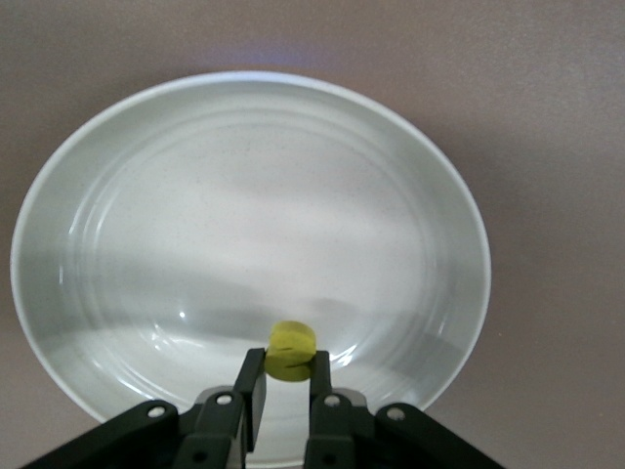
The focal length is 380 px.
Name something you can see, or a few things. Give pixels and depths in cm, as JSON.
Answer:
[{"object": "beige plate", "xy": [117, 176], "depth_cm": 14.8}, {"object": "small yellow letter", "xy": [292, 351], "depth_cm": 14.6}]

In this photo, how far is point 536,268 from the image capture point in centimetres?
18.9

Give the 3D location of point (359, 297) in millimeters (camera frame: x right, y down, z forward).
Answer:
(22, 30, 186)

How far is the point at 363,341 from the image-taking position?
19.7cm

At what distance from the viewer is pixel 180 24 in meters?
0.136

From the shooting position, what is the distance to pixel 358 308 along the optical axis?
188mm

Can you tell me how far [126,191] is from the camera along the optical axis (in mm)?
154

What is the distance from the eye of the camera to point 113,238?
0.163 m

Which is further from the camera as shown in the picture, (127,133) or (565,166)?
(565,166)

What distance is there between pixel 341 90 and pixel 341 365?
14.2 centimetres

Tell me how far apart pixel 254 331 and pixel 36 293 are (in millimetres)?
95

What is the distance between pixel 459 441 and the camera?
98 millimetres

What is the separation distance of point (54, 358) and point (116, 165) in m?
0.094

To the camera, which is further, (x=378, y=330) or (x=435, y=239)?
(x=378, y=330)

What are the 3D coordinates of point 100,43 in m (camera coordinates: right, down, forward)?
(-0.079, -0.070, 0.137)

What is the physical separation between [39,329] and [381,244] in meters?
0.153

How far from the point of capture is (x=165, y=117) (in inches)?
5.31

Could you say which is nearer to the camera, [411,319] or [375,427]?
[375,427]
